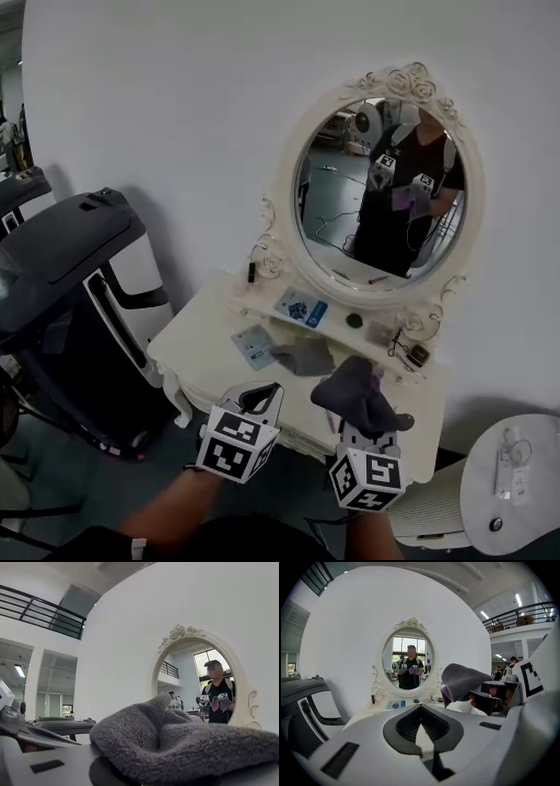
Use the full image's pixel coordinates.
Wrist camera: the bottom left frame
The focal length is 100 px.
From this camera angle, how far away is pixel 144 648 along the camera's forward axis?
30.11 inches

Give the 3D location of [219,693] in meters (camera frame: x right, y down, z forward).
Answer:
(0.372, 0.091, 0.398)

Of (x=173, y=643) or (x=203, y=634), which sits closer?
(x=203, y=634)

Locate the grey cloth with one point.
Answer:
(191, 748)

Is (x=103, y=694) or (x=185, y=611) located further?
(x=103, y=694)

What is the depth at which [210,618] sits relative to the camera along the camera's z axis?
1.469 ft

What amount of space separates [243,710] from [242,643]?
293 millimetres

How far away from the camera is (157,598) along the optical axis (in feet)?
2.565

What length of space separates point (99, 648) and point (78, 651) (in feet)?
4.386

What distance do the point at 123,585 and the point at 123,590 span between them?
187 millimetres

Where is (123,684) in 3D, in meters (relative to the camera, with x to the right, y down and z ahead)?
(-0.134, 0.087, 0.860)

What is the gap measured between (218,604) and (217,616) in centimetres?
8.5

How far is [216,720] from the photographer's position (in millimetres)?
382

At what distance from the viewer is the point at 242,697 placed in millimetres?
297

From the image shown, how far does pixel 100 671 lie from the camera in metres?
1.211

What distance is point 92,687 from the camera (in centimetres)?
132.2

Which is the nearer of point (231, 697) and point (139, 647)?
point (231, 697)

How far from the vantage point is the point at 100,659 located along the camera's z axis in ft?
4.232
